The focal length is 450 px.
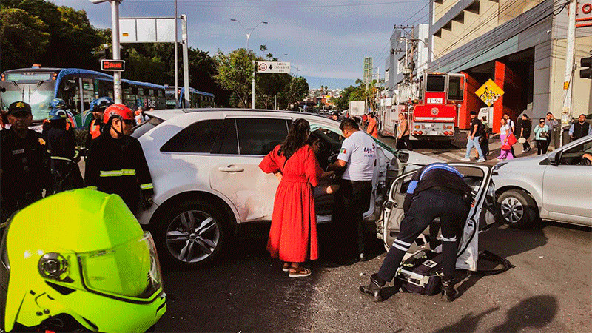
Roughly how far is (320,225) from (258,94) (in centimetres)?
4338

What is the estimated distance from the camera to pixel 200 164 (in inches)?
187

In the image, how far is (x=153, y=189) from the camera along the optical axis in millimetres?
4488

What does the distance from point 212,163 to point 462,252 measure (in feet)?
9.07

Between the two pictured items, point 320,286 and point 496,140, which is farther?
point 496,140

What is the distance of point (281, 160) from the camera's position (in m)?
4.62

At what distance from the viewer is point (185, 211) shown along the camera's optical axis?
4.64 m

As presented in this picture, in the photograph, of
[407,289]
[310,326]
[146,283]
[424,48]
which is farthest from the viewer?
[424,48]

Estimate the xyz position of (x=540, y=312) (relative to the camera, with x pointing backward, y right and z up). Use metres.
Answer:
(-3.96, 2.17, -1.30)

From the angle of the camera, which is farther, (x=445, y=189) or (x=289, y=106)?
(x=289, y=106)

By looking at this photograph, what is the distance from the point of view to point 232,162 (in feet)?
15.9

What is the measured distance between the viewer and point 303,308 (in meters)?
4.00

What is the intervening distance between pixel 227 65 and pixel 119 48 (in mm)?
28975

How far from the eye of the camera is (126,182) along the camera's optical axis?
169 inches

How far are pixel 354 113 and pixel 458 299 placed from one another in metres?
49.9

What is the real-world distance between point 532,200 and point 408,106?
1583 centimetres

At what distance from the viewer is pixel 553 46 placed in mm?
21250

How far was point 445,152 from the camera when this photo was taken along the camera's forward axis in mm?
20422

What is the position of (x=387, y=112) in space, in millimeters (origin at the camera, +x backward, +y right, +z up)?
(-29125, 5977, 3557)

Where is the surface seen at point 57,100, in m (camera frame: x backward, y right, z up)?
(-7.29, -3.90, 1.08)

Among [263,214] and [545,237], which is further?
[545,237]

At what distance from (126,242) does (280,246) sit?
2967 mm

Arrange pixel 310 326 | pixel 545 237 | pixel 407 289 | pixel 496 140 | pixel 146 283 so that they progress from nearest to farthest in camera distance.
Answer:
pixel 146 283 → pixel 310 326 → pixel 407 289 → pixel 545 237 → pixel 496 140
